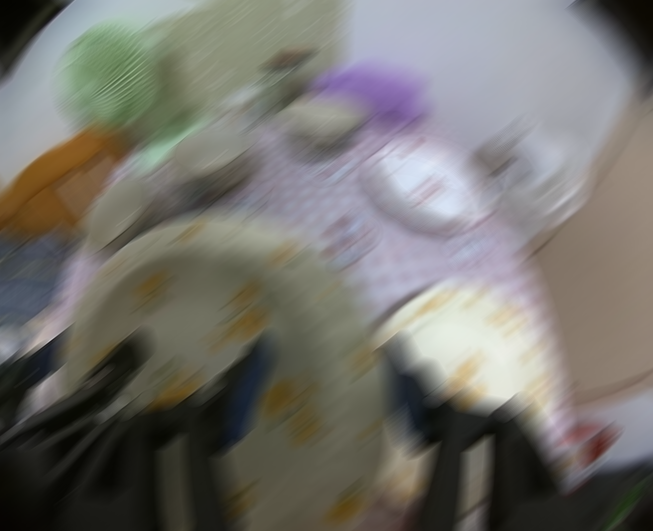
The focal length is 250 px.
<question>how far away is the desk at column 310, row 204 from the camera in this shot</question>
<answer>30.5 centimeters.</answer>
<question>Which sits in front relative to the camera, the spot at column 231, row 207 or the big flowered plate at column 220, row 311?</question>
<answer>The big flowered plate at column 220, row 311.</answer>
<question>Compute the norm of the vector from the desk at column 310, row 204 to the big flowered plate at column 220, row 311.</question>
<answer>21.1 centimeters.</answer>
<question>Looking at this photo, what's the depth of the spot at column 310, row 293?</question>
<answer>11.3 centimeters.</answer>
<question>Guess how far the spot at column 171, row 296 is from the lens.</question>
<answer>13.2 centimeters.</answer>
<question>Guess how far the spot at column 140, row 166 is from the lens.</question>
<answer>35.9 centimeters.</answer>
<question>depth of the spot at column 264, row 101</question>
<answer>36.0 centimeters.</answer>
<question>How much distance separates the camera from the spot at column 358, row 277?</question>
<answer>25.8 centimeters.</answer>
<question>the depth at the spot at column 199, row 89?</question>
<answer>37.4 centimeters.</answer>
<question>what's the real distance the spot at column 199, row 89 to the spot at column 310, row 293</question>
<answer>55.7 centimeters.</answer>
